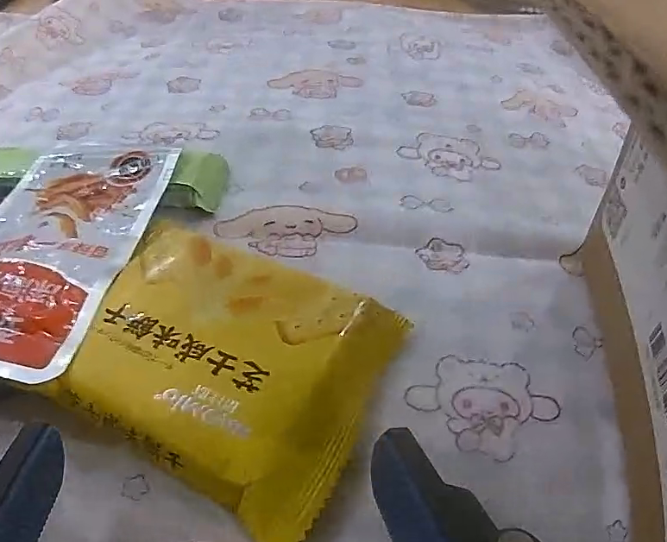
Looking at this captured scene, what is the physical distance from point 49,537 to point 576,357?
16.7cm

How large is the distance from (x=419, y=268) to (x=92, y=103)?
0.678 feet

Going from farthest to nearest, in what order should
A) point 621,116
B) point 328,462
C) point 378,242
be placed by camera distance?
1. point 621,116
2. point 378,242
3. point 328,462

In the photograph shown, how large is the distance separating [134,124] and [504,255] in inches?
7.41

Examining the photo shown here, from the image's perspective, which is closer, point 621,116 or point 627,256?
point 627,256

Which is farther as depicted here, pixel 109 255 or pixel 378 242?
pixel 378 242

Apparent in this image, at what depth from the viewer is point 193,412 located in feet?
0.396

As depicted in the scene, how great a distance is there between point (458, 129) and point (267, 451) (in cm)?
20.0

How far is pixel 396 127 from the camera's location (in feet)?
0.844

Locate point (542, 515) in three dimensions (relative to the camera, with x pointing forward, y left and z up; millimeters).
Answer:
(126, -60, -63)

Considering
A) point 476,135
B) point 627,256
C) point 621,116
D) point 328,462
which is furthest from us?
point 621,116

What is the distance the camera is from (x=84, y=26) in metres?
0.334

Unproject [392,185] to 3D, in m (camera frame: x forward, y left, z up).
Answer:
(0.223, -0.025, 0.036)

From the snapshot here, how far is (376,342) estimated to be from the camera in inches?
5.87

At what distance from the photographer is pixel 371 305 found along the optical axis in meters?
0.153

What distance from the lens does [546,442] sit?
0.142 meters

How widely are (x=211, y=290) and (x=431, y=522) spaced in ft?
0.302

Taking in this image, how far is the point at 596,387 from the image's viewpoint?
0.513 feet

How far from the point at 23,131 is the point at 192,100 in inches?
3.78

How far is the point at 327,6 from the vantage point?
0.389m

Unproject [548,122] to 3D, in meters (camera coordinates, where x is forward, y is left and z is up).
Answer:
(0.276, -0.125, 0.082)

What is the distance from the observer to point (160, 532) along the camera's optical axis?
0.377ft

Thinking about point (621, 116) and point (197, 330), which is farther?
point (621, 116)
